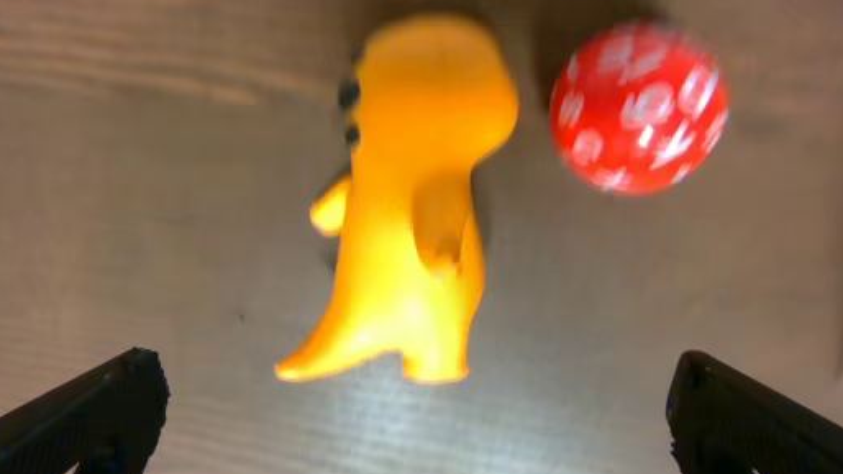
* **the red lettered ball left or right of hand:** right
* **remaining gripper advance to the red lettered ball:** 10.5 cm
* **wrist-cam vertical offset from the gripper's centerline to the red lettered ball:** up 1.8 cm
* **L/R offset from the jaws to the yellow toy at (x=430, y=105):** right 0.8 cm
